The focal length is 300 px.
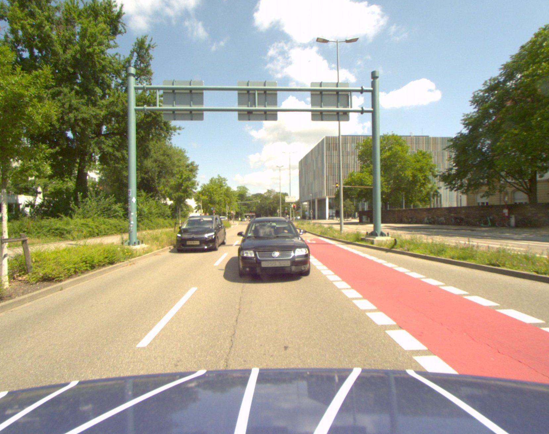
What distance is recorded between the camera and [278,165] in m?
77.3

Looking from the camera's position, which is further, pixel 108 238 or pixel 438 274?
pixel 108 238

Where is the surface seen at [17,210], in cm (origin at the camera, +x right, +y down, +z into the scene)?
(-2430, -63, 2681)

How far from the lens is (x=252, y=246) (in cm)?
729

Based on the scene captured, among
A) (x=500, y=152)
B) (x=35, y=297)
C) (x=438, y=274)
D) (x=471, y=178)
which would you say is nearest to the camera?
(x=35, y=297)

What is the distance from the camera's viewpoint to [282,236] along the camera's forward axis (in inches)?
347

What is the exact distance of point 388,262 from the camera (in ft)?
32.0

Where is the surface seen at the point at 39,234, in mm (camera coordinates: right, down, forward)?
(-13204, 972, 15997)

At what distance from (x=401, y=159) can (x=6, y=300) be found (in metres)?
50.8

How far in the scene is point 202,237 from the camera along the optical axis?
12.7 m

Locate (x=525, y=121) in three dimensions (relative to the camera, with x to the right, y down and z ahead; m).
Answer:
(19.74, -7.55, 25.24)

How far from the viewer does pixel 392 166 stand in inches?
2008

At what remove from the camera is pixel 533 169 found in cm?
2391

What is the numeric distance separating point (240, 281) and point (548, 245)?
1780 centimetres

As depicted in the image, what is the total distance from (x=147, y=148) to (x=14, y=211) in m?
13.9

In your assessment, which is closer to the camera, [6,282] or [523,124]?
[6,282]

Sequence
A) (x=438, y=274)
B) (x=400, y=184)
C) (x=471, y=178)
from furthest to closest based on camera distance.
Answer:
(x=400, y=184) → (x=471, y=178) → (x=438, y=274)

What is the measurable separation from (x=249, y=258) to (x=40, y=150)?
5314 millimetres

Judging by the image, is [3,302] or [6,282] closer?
[3,302]

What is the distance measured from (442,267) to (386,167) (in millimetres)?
46351

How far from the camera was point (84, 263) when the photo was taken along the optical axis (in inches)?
313

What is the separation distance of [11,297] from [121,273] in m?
3.35

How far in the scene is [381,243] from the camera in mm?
12932
